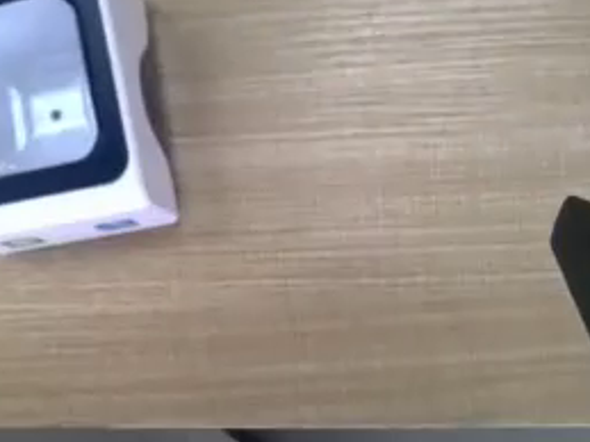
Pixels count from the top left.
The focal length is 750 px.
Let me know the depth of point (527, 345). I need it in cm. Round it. ~32 centimetres.
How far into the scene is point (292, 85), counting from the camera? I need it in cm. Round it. ~33 centimetres.
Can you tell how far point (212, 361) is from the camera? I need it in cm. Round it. ~32 centimetres.
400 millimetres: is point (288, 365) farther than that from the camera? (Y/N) N.
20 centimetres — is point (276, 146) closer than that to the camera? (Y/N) N.
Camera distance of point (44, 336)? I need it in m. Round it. ~0.32 metres.
